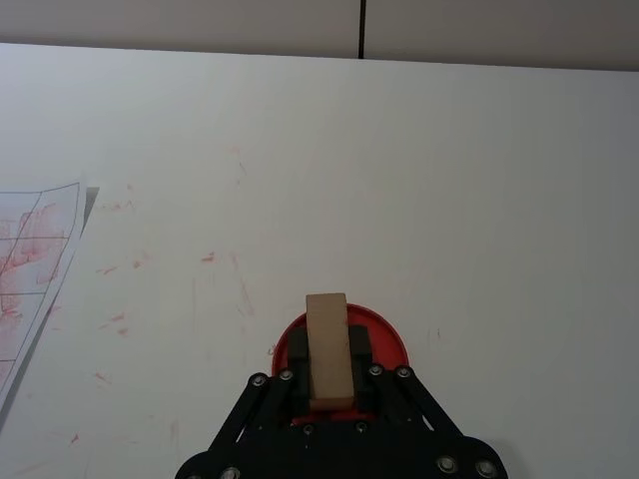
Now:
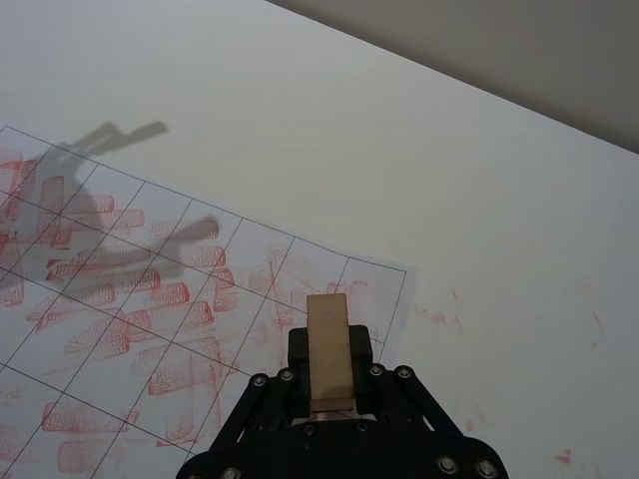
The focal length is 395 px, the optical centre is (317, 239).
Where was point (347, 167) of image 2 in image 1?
[41, 133]
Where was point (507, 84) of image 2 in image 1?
[174, 38]
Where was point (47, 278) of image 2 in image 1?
out of view
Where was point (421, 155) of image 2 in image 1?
[104, 106]
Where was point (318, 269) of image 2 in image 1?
[13, 208]
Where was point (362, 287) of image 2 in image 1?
[52, 207]
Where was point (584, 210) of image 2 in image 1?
[233, 100]
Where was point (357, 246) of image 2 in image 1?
[48, 182]
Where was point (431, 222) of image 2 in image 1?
[112, 147]
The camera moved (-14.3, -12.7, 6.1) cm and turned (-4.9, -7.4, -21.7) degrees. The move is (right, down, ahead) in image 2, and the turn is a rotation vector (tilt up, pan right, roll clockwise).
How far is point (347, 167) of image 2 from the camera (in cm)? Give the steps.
In image 1: (41, 133)
Lens distortion: small
With the camera's turn undone = (41, 133) rotated by (4.9, 7.4, 21.7) degrees = (163, 22)
Parallax in x = 163 - 347 = -184 px
Pixels from centre = 163 - 317 = -154 px
Depth = (focal length * move right - pixels from centre * move ahead) / parallax = (395 * (-14.3) - (-154) * 6.1) / (-184) = (-5648.5 - (-939.4)) / (-184) = -4709.1 / (-184) = 25.6 cm
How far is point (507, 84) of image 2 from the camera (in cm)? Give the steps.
In image 1: (174, 38)
Lens distortion: small
With the camera's turn undone = (174, 38) rotated by (4.9, 7.4, 21.7) degrees = (314, -31)
Parallax in x = 314 - 507 = -193 px
Pixels from centre = 314 - 317 = -3 px
Depth = (focal length * move right - pixels from centre * move ahead) / parallax = (395 * (-14.3) - (-3) * 6.1) / (-193) = (-5648.5 - (-18.3)) / (-193) = -5630.2 / (-193) = 29.2 cm
